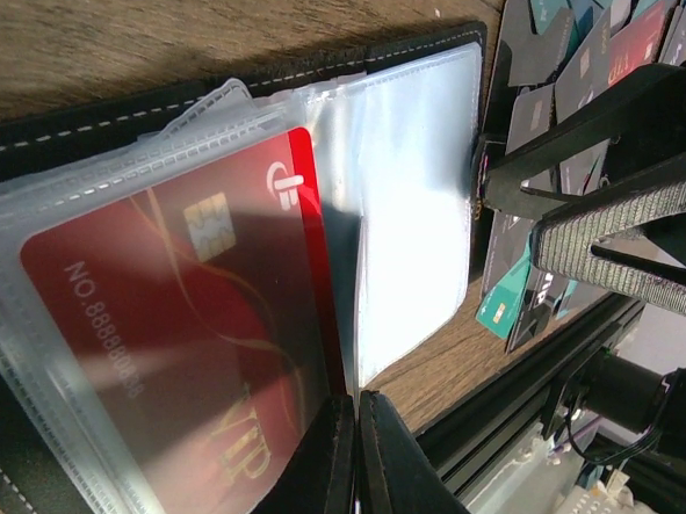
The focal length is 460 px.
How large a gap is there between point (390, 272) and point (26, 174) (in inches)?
3.73

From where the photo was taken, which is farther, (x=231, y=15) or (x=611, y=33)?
(x=611, y=33)

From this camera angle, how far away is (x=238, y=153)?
0.263 feet

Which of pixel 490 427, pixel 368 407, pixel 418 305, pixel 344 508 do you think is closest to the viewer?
pixel 344 508

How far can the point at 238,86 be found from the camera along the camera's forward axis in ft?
0.268

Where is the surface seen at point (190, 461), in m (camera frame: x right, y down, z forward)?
(-0.031, 0.042, 0.094)

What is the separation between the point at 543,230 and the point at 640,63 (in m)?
0.214

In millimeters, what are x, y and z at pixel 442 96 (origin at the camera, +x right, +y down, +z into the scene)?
(29, -46, 129)

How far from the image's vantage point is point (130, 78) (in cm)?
7.7

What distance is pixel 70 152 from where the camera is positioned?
70 mm

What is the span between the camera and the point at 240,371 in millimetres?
97

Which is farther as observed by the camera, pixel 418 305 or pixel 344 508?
pixel 418 305

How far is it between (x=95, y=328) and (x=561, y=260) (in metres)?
0.116

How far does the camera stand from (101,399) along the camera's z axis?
0.245 feet

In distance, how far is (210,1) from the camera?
3.23 inches

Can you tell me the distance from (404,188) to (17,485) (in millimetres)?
109

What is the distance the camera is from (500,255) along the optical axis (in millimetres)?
213

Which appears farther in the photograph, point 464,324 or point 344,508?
point 464,324

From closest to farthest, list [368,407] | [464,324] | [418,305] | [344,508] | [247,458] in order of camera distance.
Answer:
[344,508]
[368,407]
[247,458]
[418,305]
[464,324]

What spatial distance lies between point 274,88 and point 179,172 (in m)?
0.032

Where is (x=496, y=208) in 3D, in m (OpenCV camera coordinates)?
(0.057, -0.018, 0.169)

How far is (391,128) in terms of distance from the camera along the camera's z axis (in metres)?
0.117

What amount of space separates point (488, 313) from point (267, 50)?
17.8cm
